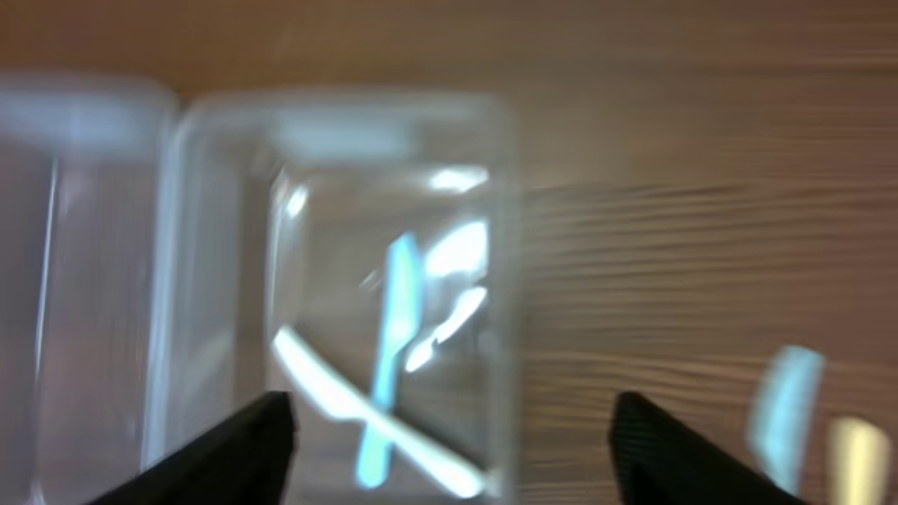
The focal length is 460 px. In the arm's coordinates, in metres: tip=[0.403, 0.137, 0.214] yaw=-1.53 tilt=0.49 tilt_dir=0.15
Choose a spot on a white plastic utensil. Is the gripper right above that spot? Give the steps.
White plastic utensil: pixel (334, 397)
Spot straight below the gripper: (466, 319)
Gap right in the picture ≈ -0.091 m
Gap up in the picture ≈ -0.055 m
Picture right, in the arm's axes = (cos(yaw), sin(yaw)) = (cos(-1.53), sin(-1.53)) = (0.041, -0.999)
Picture up, in the arm's axes = (-sin(yaw), cos(yaw)) = (0.999, 0.041)
Move = gap right × picture right + gap up × picture up = -0.091 × (0.041, -0.999) + (-0.055) × (0.999, 0.041) = (-0.059, 0.089) m
Goal = tip + move = (0.403, 0.137) + (-0.059, 0.089) = (0.344, 0.226) m
Length of the move = √((-0.059)² + 0.089²) = 0.107 m
Lined up (within 0.02 m)? 0.107 ≥ 0.02, so no
